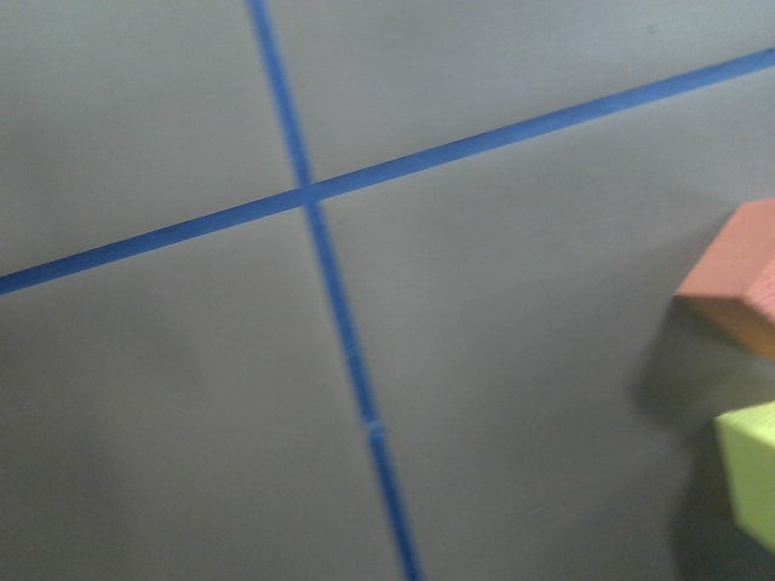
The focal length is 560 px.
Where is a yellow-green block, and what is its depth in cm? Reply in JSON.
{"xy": [746, 430], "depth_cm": 28.6}
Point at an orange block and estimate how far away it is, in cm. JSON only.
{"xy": [730, 285], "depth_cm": 26.5}
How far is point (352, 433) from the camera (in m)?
0.314
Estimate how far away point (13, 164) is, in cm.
31.2
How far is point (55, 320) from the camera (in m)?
0.315
